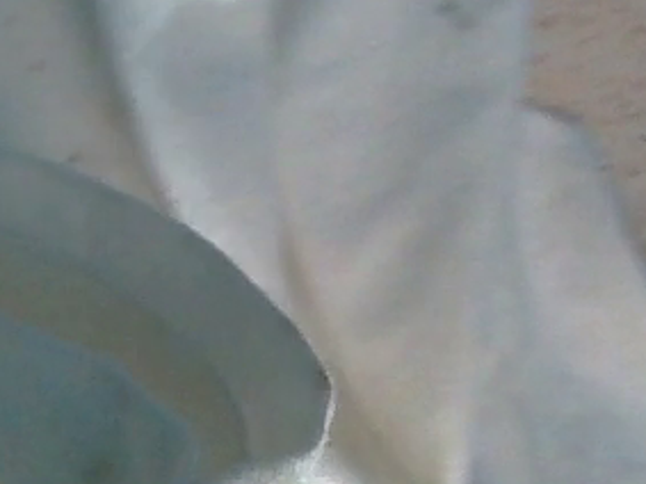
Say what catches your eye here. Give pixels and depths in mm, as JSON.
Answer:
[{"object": "white t-shirt", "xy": [352, 202], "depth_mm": 174}]

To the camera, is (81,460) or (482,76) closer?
(81,460)

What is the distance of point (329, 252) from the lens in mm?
175

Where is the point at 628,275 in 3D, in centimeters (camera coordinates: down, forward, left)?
(0.8, 22.7, -7.2)

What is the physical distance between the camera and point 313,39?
16.1 cm

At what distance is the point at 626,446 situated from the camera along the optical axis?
0.228 metres

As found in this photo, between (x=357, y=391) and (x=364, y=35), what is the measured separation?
0.070 metres

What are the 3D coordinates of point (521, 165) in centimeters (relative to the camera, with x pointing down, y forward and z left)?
(-1.6, 20.4, -4.2)

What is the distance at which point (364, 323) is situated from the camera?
18.1 centimetres

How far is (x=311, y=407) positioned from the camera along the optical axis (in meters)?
0.137

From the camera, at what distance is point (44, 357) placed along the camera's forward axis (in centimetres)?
12.7

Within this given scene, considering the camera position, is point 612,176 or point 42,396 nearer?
point 42,396

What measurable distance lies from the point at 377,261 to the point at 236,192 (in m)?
0.034

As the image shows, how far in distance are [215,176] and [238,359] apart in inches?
1.45

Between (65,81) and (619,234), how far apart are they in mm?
140

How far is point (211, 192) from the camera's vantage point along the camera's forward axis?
16.0cm

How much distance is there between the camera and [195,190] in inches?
6.22

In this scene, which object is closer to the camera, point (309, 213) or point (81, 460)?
point (81, 460)
